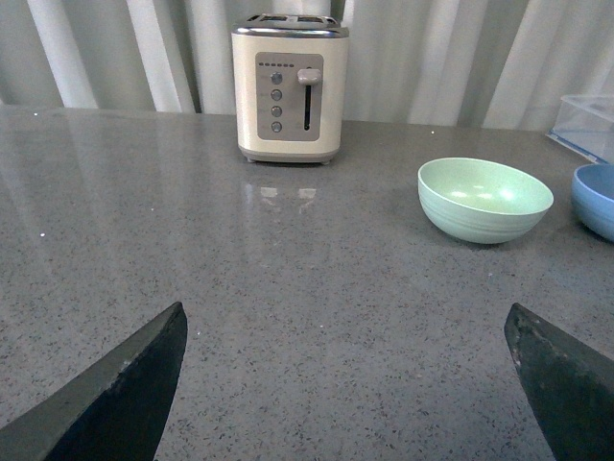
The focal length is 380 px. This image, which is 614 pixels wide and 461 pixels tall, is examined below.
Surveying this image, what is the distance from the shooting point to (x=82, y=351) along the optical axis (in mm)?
269

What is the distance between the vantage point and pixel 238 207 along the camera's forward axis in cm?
46.0

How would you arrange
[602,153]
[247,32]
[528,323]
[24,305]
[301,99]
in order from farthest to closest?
[602,153] > [301,99] > [247,32] > [24,305] > [528,323]

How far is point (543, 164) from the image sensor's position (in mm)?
633

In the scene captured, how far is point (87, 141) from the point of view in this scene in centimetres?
62.6

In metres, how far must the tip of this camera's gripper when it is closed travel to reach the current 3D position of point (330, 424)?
0.155

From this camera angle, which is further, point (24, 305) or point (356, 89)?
point (356, 89)

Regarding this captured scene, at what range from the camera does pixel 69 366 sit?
0.845ft

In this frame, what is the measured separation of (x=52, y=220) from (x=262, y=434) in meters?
0.349

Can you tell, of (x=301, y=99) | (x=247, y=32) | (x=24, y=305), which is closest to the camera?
(x=24, y=305)

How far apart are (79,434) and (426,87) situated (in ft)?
2.605

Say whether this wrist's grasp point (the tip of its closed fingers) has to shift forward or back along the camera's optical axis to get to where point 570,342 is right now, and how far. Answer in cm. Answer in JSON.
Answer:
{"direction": "back", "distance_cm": 1.8}

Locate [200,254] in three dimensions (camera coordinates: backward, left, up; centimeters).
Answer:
(-37.8, 10.4, -1.8)

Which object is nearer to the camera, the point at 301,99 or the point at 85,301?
the point at 85,301

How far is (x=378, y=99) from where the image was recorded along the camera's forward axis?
764 mm

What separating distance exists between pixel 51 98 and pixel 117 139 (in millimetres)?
282

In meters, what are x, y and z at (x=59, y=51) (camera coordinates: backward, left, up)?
(-0.708, 0.460, 0.345)

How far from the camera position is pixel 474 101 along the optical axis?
779mm

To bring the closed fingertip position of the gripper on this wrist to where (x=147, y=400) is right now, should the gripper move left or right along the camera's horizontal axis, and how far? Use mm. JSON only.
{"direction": "left", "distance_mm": 42}

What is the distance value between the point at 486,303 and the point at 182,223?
317 mm

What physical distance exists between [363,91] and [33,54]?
0.643 meters

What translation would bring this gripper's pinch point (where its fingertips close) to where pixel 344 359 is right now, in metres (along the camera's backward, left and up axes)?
(-0.170, -0.018, -0.066)

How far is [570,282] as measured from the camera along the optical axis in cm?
36.1

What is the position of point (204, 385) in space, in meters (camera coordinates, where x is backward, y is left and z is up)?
(-0.248, 0.066, -0.097)

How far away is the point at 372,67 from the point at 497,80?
0.247 metres

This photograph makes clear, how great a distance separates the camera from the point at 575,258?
1.305 feet

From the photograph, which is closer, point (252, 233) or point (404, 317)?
point (404, 317)
